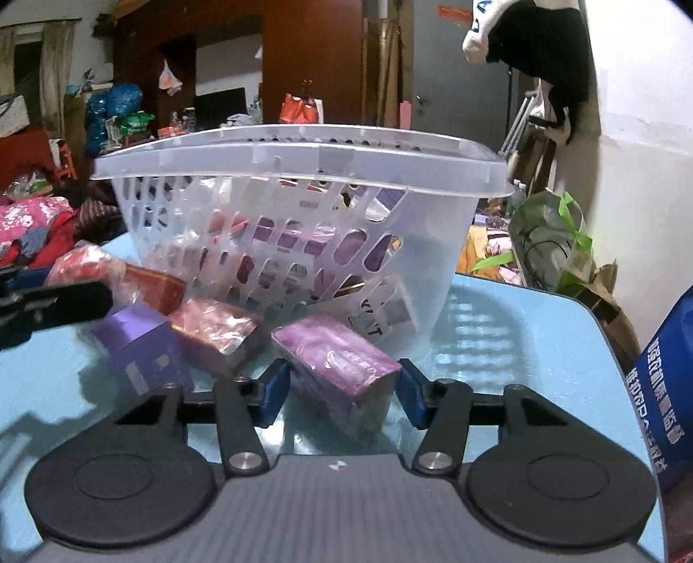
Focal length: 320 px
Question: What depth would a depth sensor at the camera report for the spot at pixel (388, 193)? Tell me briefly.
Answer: Its depth is about 5.3 inches.

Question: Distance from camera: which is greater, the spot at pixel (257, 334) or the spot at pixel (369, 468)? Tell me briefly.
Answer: The spot at pixel (257, 334) sits farther back.

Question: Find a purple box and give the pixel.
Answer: (336, 357)

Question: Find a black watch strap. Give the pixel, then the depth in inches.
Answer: This photo doesn't show any black watch strap.

